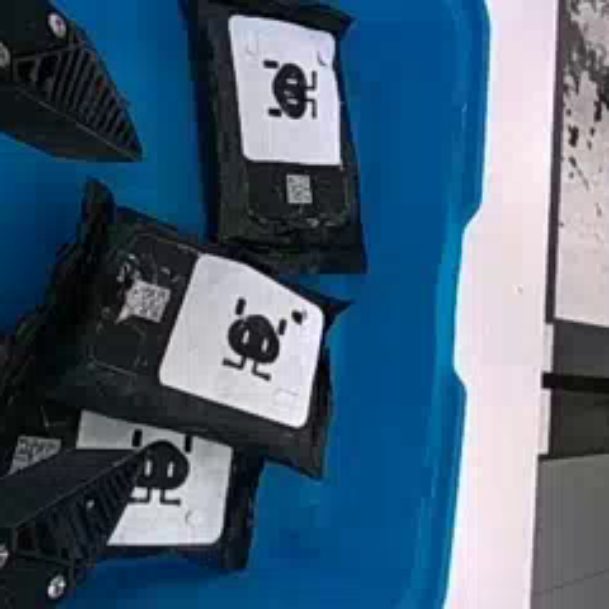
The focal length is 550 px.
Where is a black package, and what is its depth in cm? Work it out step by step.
Position in the image: (171, 341)
Edges: (156, 425), (206, 244)
Span in pixels = √((206 − 156)² + (425 − 244)²) = 188 px
Actual span ≈ 7.3 cm
Depth = focal length × actual span ÷ span in pixels = 550 × 7.3 ÷ 188 = 21.4 cm
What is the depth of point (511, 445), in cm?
40.5
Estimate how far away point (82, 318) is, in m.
0.197
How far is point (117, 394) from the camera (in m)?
0.199
